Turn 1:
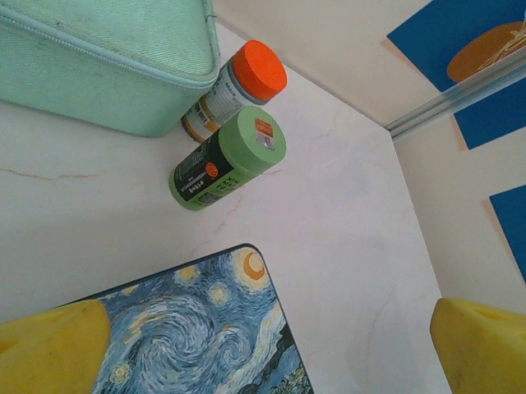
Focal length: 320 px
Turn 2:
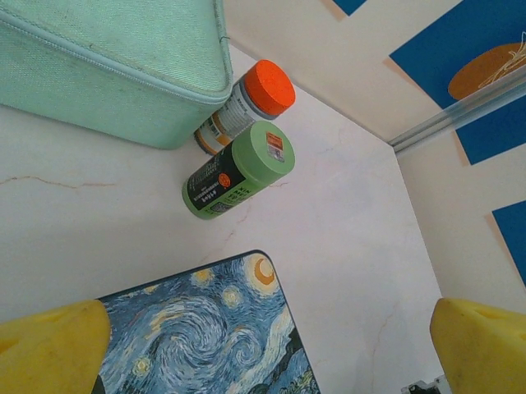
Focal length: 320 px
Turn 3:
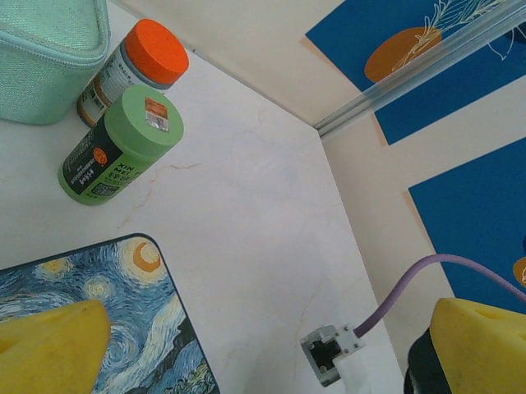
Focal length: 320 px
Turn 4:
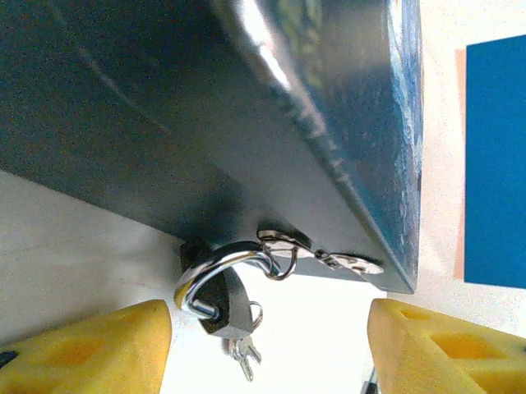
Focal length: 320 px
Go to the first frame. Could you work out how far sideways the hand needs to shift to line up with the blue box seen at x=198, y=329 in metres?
left: 0.040 meters
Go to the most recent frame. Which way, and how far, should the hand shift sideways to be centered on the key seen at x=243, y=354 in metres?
left: 0.011 meters
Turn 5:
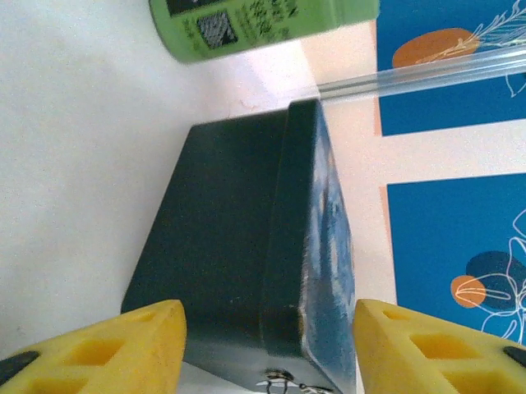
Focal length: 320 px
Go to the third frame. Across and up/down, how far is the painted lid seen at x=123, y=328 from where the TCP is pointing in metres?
left: 0.081 meters; down: 0.075 meters
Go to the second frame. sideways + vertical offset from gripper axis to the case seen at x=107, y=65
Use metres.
left: 0.107 meters; up: 0.054 meters
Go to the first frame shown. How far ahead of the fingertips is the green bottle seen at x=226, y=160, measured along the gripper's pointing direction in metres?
roughly 0.162 meters
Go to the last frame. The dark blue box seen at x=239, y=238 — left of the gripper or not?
yes
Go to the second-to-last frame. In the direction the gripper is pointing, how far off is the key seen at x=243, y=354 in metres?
roughly 0.033 meters
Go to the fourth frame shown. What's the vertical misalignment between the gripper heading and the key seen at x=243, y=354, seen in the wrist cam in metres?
down: 0.062 meters
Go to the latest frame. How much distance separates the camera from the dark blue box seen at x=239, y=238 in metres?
roughly 0.129 meters
